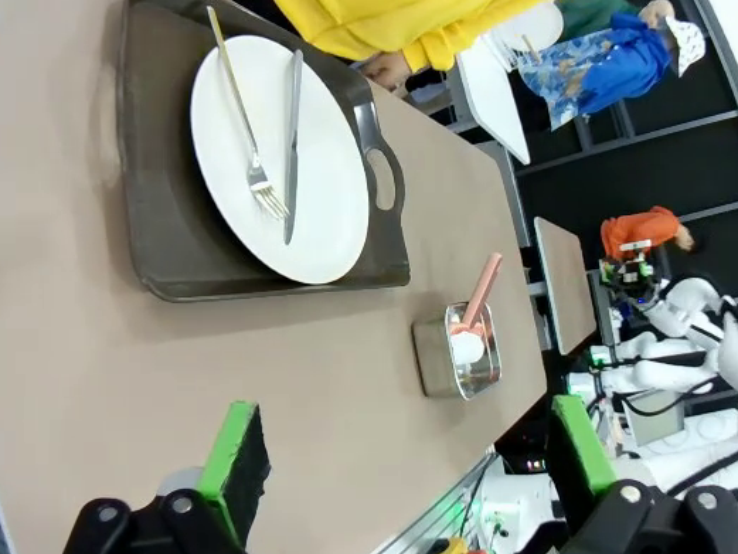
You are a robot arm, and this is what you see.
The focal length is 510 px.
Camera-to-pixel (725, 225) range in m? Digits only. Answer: 3.603
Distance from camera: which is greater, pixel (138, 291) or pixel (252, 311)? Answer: pixel (252, 311)
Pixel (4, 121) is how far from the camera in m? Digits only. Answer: 0.261
